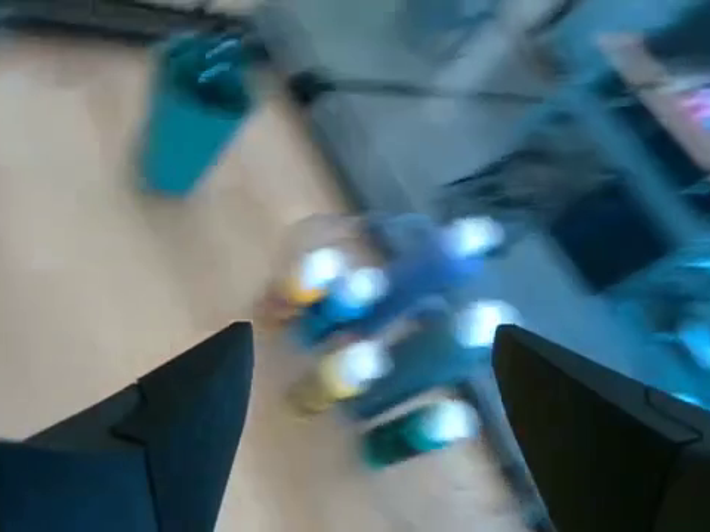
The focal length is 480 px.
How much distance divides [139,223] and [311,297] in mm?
168

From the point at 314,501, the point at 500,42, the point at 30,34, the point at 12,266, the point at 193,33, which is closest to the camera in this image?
the point at 12,266

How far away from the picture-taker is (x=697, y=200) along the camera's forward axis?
8.122 feet

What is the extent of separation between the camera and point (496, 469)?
19.49 inches

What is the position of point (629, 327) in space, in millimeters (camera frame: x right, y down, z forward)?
(1517, 340, 2718)

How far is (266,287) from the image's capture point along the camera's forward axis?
45.1 cm

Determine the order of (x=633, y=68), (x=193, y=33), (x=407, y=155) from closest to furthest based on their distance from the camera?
1. (x=193, y=33)
2. (x=407, y=155)
3. (x=633, y=68)

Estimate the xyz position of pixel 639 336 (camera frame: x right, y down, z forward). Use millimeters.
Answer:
(1581, 391, 2732)

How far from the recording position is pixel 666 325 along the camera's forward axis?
287.4 centimetres

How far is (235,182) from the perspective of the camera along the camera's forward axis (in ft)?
1.628

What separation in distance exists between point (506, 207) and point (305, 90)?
1439 millimetres

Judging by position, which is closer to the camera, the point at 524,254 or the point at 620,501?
the point at 620,501

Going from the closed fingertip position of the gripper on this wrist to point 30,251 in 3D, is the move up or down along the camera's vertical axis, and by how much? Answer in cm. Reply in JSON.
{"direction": "up", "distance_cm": 2.8}

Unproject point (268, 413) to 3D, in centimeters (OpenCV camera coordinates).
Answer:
(-7.0, 11.9, 38.7)

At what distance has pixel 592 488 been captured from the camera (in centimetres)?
7.5

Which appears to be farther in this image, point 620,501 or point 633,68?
point 633,68

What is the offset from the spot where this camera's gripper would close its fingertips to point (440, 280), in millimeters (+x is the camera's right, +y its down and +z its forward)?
(65, -6, 294)

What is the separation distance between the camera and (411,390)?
1.259 feet

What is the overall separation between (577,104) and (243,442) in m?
2.981

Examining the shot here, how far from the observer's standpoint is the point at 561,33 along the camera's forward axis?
12.179ft

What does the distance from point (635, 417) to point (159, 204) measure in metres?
0.429

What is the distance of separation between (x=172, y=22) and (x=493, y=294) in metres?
1.846

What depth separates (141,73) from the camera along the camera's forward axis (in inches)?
19.70

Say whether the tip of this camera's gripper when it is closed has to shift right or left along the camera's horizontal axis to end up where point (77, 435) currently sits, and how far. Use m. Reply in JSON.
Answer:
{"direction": "left", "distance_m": 0.040}

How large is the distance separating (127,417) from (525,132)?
3.278 m

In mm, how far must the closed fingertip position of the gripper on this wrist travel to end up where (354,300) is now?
268

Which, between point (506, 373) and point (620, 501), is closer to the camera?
point (620, 501)
